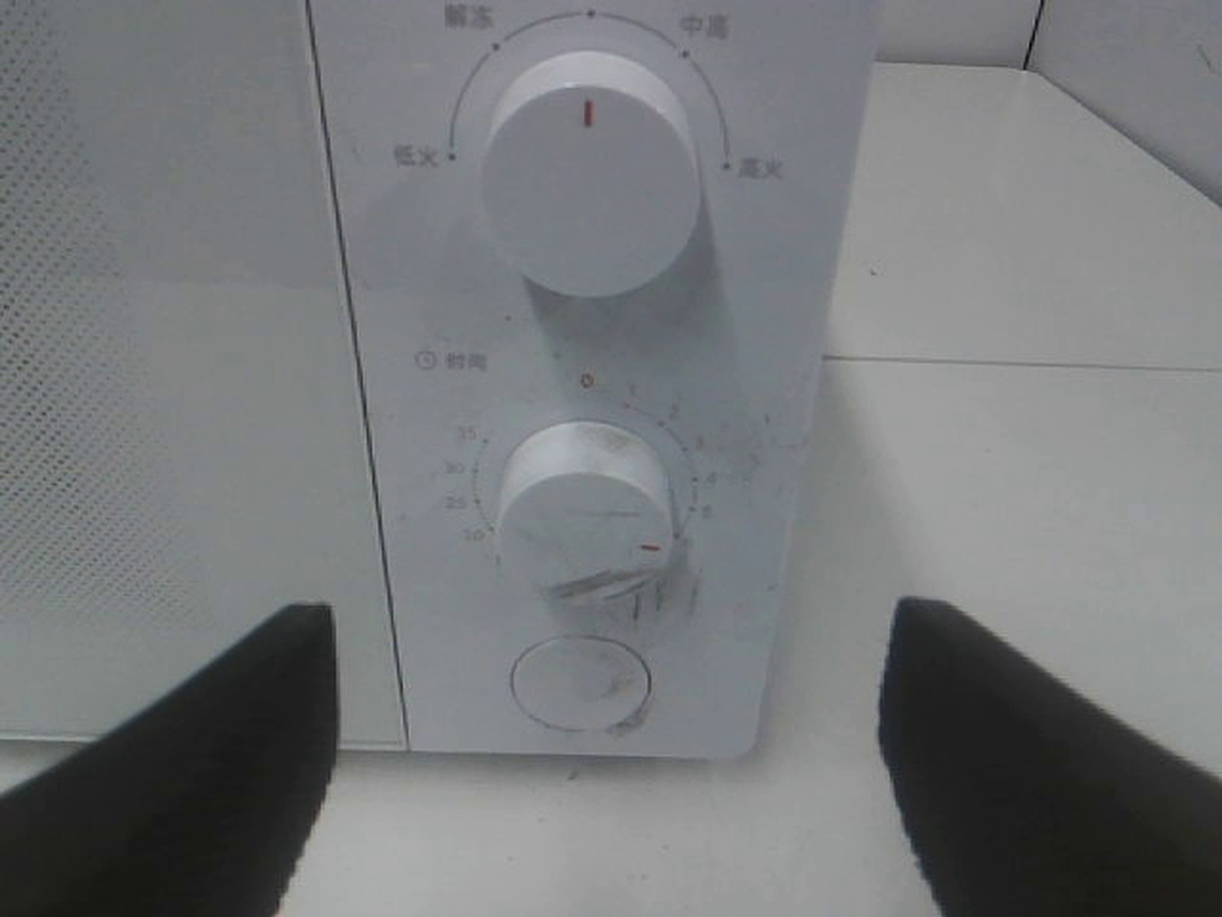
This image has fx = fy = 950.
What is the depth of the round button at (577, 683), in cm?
24.1
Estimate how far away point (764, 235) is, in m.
0.177
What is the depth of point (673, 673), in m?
0.242
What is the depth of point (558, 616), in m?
0.231
